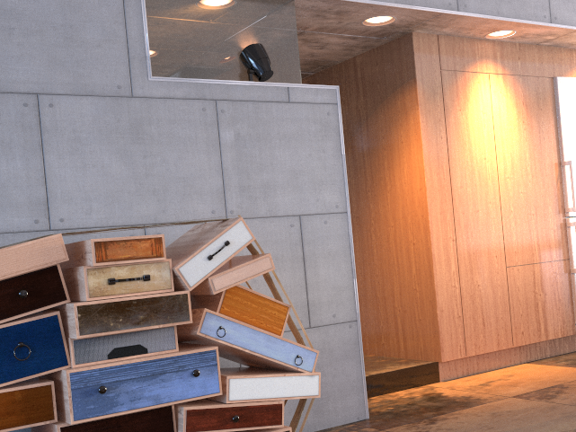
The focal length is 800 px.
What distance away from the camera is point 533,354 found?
6.64 m

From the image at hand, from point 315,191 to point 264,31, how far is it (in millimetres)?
1039

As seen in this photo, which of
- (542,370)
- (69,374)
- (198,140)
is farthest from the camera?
(542,370)

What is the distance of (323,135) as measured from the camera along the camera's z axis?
5.04 m

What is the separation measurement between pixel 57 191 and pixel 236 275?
3.59 ft

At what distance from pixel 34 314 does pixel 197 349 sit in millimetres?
726

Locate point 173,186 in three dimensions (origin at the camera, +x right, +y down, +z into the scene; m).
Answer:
(-0.63, -0.16, 4.49)

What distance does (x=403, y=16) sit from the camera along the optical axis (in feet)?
18.8

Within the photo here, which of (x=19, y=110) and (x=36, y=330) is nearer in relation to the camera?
(x=36, y=330)

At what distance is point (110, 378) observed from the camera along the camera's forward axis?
3445 mm

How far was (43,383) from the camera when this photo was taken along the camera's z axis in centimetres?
337

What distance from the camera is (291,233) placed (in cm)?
486

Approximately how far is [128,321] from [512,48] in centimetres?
457

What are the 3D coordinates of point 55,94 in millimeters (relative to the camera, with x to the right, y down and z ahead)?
(-1196, -621, 4207)

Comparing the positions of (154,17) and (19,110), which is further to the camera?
(154,17)

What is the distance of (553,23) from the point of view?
247 inches

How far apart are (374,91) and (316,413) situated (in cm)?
289

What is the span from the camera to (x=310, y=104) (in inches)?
197

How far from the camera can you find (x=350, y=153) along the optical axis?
6915 millimetres

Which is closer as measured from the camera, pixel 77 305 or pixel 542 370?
pixel 77 305

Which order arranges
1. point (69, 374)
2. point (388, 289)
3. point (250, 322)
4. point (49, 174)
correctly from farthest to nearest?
point (388, 289)
point (49, 174)
point (250, 322)
point (69, 374)

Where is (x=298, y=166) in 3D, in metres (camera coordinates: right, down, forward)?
(0.07, -0.30, 4.93)

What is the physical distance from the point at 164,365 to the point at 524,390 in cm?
293
